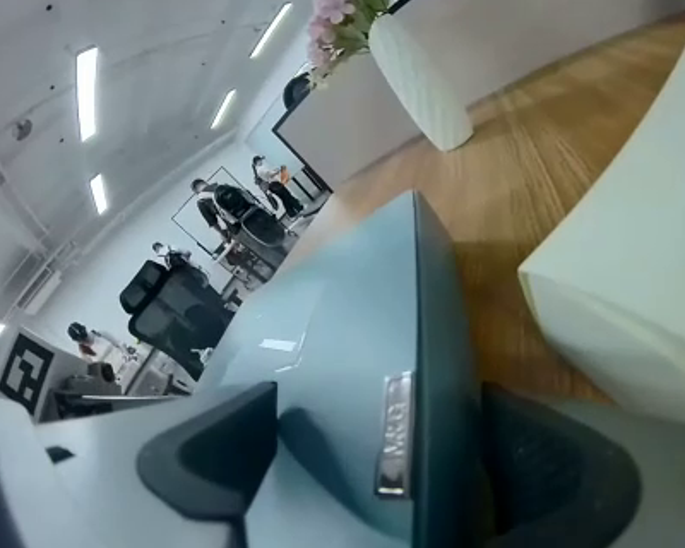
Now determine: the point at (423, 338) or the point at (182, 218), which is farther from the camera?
the point at (182, 218)

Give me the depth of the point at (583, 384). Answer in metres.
0.076 m

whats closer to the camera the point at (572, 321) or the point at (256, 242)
the point at (572, 321)

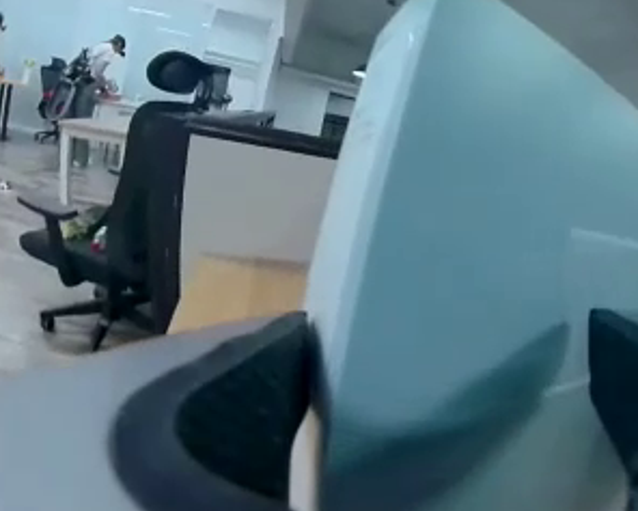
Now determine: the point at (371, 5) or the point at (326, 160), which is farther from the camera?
the point at (371, 5)

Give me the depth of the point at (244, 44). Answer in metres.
4.330 m

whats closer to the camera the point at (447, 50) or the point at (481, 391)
the point at (447, 50)

